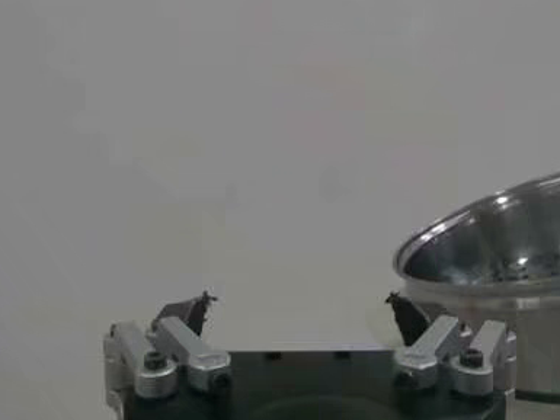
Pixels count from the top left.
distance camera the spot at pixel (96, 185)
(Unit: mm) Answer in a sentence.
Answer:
Measured from the camera, the spot at pixel (96, 185) is 591 millimetres away.
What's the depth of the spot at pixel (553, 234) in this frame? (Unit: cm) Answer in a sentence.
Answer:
Along the camera's viewing axis, the spot at pixel (553, 234) is 46.7 centimetres out.
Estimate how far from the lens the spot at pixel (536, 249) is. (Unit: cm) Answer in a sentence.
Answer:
From the viewpoint of this photo, the spot at pixel (536, 249) is 46.8 centimetres away.
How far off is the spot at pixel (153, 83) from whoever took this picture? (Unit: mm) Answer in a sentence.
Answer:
From the viewpoint of this photo, the spot at pixel (153, 83) is 595 millimetres away.
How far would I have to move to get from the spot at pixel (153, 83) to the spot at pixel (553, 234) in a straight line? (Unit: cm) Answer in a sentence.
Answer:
The estimated distance from the spot at pixel (553, 234) to the spot at pixel (153, 83) is 48.0 centimetres.
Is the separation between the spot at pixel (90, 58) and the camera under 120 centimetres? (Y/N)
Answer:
Y
